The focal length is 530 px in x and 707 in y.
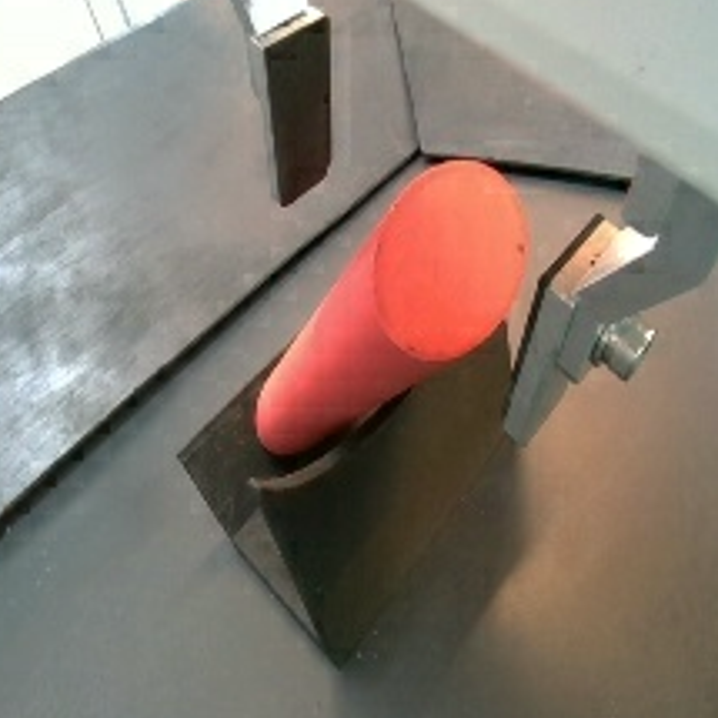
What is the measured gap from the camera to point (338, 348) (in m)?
0.151

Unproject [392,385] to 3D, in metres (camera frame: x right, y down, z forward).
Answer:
(0.009, 0.006, 0.146)

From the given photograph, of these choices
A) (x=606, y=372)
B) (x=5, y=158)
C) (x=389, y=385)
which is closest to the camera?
(x=389, y=385)

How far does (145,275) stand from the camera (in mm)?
378

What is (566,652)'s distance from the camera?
17.2 cm

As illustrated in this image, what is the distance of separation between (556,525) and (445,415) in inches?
2.16

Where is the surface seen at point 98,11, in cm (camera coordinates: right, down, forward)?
(-23.8, -23.8, 48.7)

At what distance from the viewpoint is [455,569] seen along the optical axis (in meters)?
0.206

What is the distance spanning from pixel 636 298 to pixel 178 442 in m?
0.280

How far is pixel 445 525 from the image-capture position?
0.220m

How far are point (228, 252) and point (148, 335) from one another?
7.6cm

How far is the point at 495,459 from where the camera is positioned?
9.24 inches

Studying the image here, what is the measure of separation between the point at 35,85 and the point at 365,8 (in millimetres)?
279

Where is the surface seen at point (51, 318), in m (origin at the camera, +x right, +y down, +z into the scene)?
(-0.206, -0.020, 0.352)

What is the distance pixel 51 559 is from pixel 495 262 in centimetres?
27.4

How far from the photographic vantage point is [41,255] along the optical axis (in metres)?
0.362

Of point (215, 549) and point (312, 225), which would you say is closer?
point (215, 549)

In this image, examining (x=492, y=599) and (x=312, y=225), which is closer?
(x=492, y=599)

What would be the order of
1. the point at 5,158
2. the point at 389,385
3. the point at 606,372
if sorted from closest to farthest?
the point at 389,385, the point at 606,372, the point at 5,158

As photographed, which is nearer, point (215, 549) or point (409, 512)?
point (409, 512)

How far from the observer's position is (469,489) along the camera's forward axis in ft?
0.750

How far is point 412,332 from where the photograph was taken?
0.413 ft
